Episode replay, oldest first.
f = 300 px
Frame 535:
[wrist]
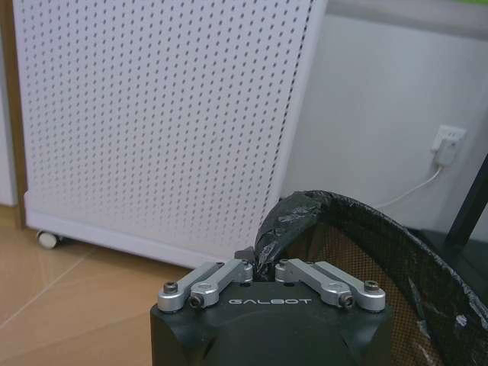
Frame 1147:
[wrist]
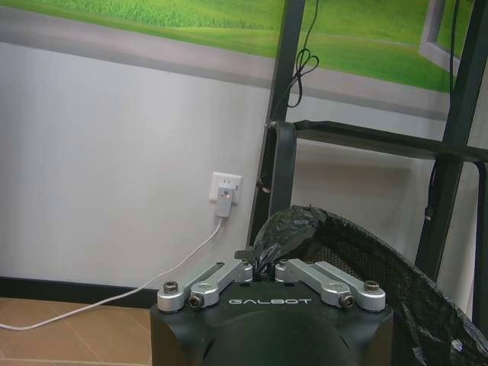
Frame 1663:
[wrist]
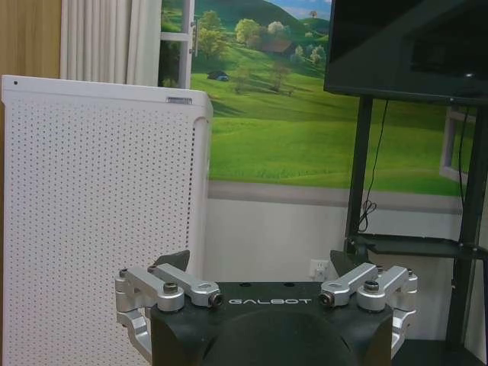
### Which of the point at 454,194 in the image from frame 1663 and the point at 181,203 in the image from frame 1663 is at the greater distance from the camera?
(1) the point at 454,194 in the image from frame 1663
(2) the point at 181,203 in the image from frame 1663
1

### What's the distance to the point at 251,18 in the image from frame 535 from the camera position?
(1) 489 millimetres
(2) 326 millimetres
1

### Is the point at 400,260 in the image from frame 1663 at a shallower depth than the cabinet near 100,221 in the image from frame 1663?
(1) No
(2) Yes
1

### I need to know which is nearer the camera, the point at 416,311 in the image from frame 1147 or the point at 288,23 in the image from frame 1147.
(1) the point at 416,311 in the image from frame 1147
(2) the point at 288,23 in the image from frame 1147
1

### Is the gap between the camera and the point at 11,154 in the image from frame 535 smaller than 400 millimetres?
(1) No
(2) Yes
1

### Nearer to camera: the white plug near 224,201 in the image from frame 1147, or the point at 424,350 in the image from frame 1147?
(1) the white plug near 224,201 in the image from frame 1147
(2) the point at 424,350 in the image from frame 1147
2

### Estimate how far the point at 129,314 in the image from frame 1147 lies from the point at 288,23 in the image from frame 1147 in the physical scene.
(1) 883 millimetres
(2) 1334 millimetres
1

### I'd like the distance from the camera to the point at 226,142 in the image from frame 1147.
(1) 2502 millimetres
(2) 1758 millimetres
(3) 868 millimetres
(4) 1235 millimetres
3

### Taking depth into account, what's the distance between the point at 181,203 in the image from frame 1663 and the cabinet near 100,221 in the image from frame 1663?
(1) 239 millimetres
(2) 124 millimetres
1

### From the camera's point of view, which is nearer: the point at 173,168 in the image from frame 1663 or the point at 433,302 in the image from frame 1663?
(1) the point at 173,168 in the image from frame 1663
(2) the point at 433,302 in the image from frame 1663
1

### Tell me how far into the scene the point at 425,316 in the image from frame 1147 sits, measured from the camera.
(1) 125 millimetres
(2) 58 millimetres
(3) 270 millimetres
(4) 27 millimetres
3

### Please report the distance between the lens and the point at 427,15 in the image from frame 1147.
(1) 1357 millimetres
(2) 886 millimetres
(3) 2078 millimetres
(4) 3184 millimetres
2

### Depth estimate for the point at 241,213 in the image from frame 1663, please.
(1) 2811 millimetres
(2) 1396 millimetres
2

